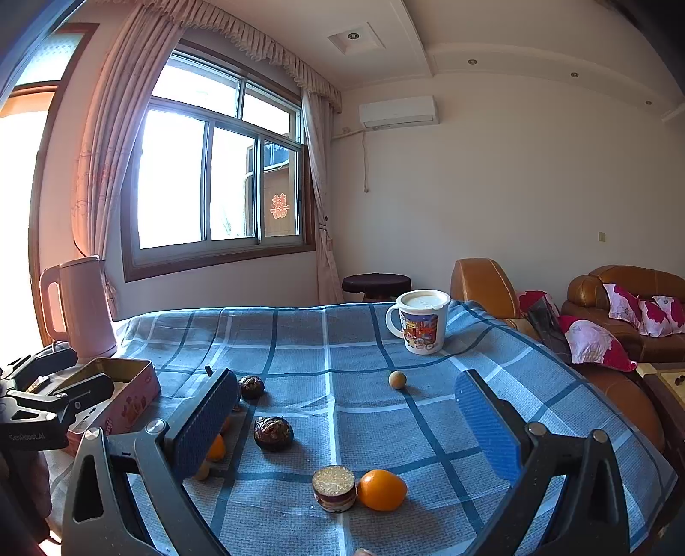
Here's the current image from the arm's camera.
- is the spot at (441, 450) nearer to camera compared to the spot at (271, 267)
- yes
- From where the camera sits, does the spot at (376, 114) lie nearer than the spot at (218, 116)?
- no
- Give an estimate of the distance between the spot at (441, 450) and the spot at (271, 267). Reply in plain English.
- About 1.99 m apart.
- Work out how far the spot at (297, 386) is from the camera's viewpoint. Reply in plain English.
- 0.36 m, roughly.
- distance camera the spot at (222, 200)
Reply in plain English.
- Maybe 1.64 m.
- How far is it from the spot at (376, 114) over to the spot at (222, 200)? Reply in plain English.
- ~1.76 m
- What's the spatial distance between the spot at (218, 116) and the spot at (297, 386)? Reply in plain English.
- Straight line: 1.90 m.
